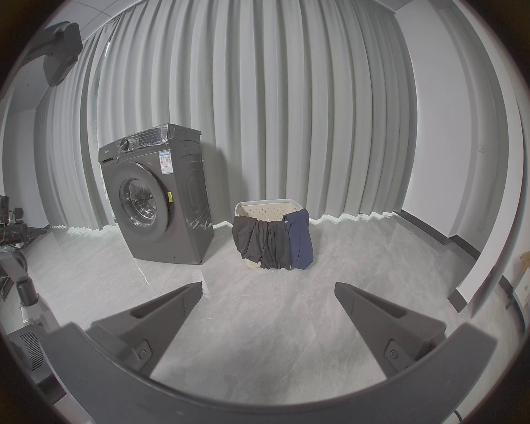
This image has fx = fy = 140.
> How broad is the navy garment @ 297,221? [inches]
4.5 inches
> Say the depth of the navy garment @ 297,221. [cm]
73.0 centimeters
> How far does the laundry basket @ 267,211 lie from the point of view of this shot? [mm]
982 millimeters
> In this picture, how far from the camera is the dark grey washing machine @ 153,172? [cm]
60.8 centimeters
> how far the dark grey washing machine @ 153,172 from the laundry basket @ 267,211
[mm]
724 millimeters
